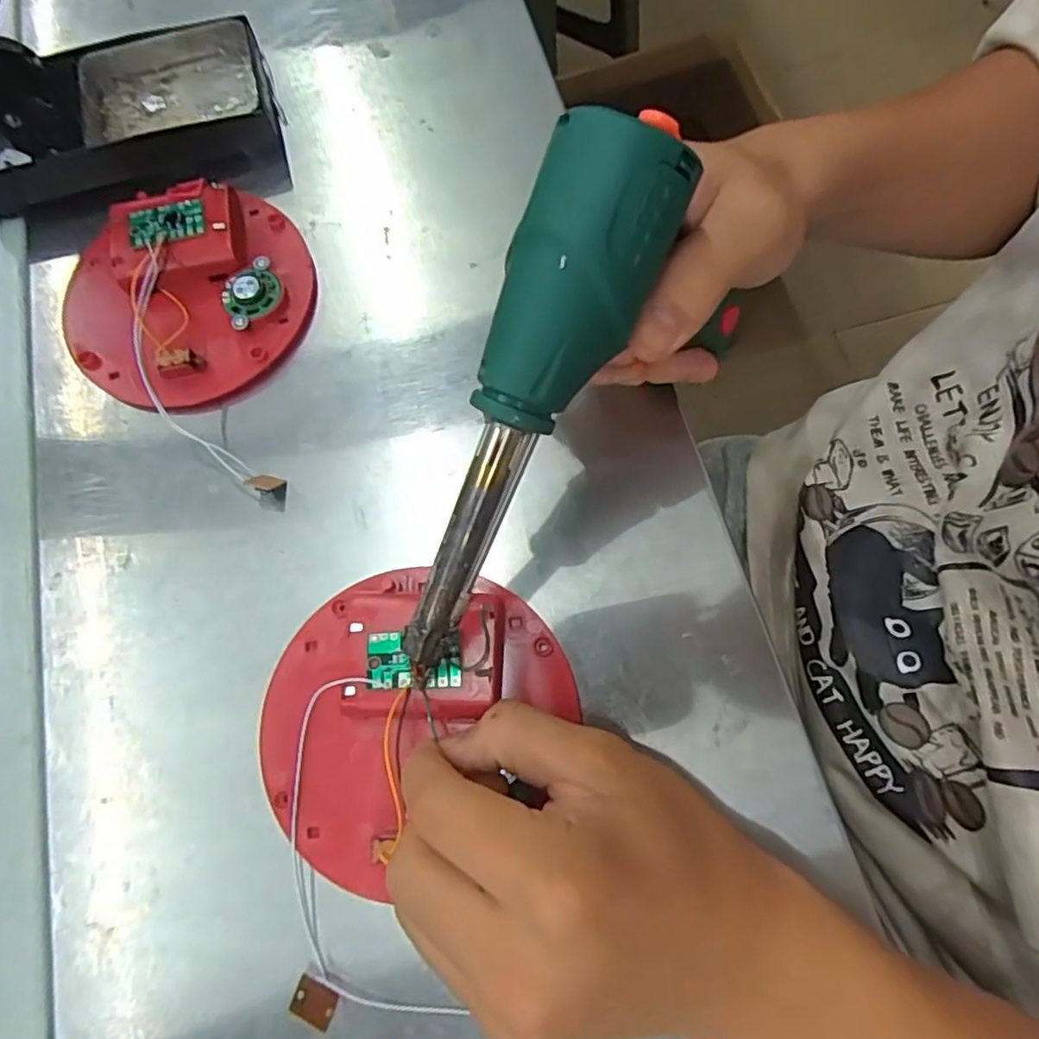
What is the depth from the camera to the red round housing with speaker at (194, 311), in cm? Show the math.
Opposite edges: (64, 297), (317, 297)
Real size across the view: about 12.2 cm
Size in the image = 317 - 64 = 253 px
Focal length: about 640 px
Depth = focal length * real size / size in the image = 640 * 12.2 / 253 = 30.9 cm
